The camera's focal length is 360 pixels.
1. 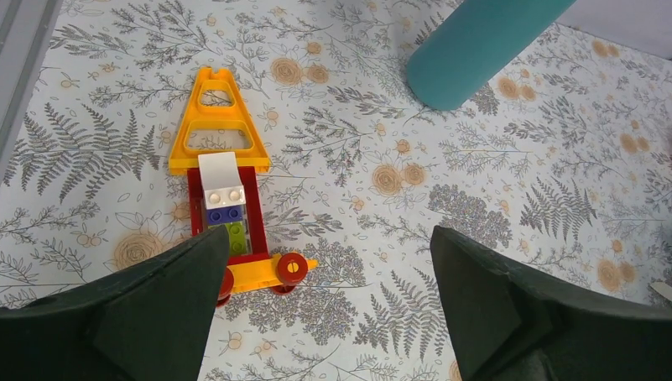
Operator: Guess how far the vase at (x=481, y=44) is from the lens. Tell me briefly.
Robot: I'd say 39.1 centimetres.
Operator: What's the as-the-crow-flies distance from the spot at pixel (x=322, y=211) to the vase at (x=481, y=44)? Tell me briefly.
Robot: About 25.3 centimetres.
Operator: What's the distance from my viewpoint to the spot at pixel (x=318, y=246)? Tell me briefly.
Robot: Estimated at 38.9 centimetres.
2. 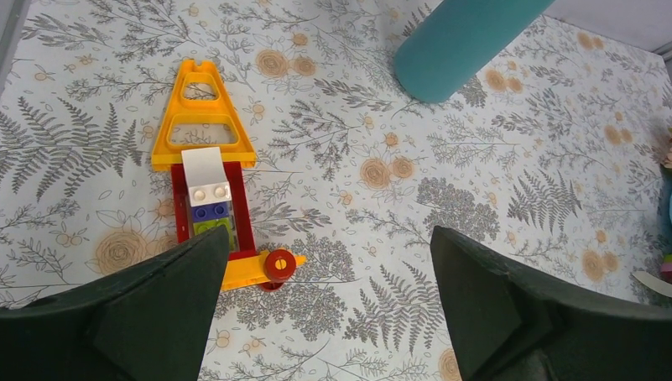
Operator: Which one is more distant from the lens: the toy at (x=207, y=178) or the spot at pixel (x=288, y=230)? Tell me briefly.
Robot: The more distant is the spot at pixel (x=288, y=230).
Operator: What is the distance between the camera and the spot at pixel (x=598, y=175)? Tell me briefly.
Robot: It's 59.3 centimetres away.
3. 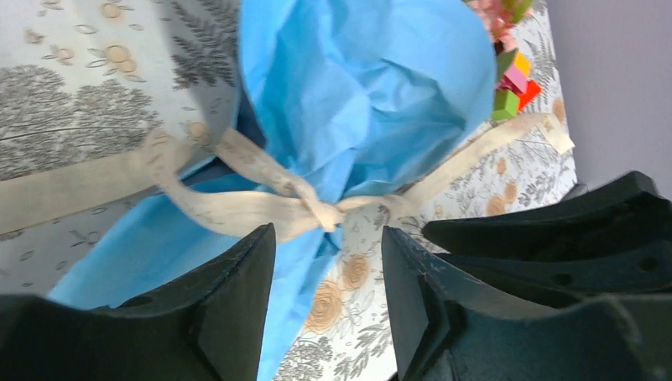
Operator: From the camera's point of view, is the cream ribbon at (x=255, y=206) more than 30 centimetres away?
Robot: no
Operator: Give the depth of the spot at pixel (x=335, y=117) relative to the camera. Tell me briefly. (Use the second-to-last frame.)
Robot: Estimated at 44.3 centimetres.
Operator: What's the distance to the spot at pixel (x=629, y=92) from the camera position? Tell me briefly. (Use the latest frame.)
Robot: It's 50.0 centimetres away.
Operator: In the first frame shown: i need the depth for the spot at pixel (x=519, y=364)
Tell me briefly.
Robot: I'd say 8.0 centimetres.
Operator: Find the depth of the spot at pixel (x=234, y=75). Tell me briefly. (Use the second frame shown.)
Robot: Close to 41.2 centimetres.
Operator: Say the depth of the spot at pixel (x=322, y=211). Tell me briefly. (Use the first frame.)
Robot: Somewhere near 40.3 centimetres.
